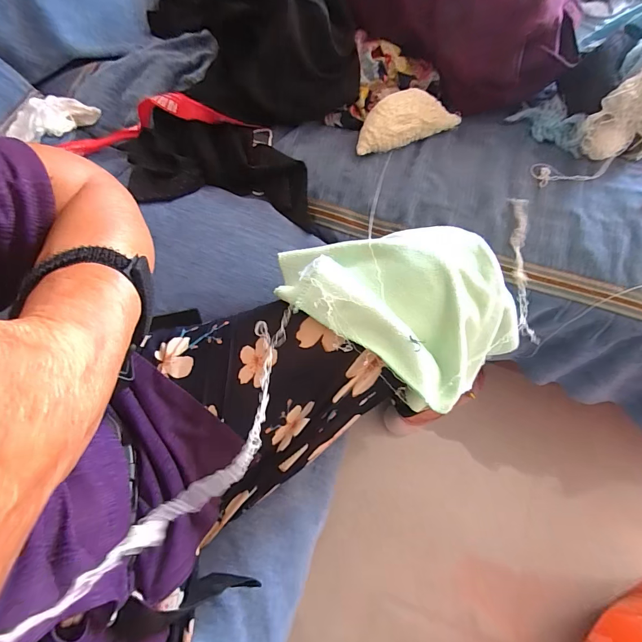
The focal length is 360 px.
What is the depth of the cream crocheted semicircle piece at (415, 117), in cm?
47.2
